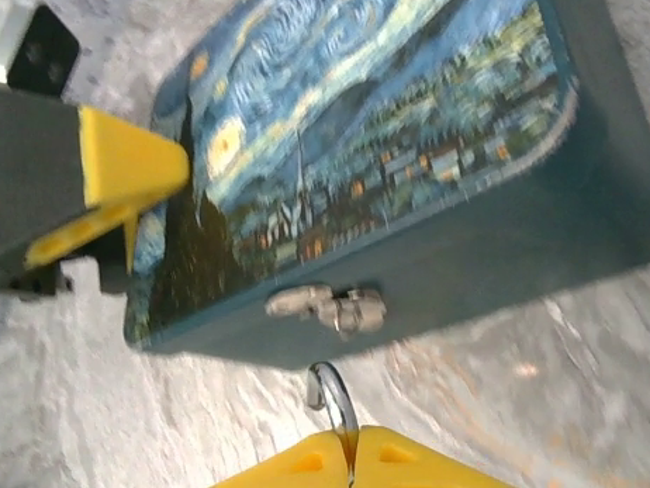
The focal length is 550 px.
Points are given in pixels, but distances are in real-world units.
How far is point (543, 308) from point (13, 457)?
48.5cm

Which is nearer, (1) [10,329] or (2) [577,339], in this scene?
(2) [577,339]

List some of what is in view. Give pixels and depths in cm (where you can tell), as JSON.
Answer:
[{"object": "small silvery latch", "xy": [329, 310], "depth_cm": 15.2}, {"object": "padlock", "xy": [335, 401]}]

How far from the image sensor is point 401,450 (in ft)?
0.27

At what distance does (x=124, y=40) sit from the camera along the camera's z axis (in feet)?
1.99

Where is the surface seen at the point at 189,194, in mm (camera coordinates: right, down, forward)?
(-49, -18, 200)

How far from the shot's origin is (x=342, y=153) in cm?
13.9

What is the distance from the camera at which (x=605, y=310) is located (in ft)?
0.50

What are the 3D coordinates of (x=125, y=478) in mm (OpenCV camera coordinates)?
(-116, 138, 322)

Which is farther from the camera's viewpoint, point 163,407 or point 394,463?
point 163,407

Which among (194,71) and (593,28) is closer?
(593,28)

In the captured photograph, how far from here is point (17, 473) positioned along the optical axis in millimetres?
456

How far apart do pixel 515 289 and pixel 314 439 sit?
9.3 cm

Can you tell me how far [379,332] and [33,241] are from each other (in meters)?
0.12

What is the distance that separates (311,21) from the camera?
17.0cm

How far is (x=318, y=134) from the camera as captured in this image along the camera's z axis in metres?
0.15

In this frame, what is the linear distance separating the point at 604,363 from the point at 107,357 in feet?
1.11

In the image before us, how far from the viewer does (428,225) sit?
0.12 metres
